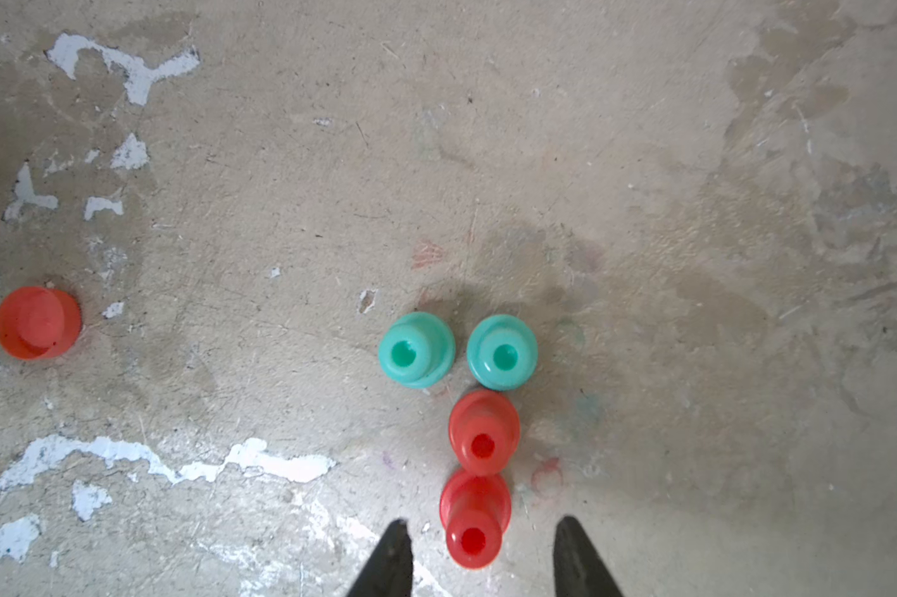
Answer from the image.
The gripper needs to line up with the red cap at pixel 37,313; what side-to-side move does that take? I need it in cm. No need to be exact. 17 cm left
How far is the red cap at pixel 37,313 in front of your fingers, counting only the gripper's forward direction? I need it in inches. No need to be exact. roughly 3 in
